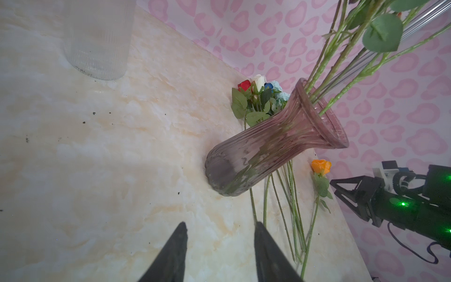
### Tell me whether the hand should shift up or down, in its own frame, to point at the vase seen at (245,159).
down

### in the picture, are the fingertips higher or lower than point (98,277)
higher

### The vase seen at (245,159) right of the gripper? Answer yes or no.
yes

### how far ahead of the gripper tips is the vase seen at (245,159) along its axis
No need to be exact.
15 centimetres

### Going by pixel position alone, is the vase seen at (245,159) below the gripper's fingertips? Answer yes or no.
no

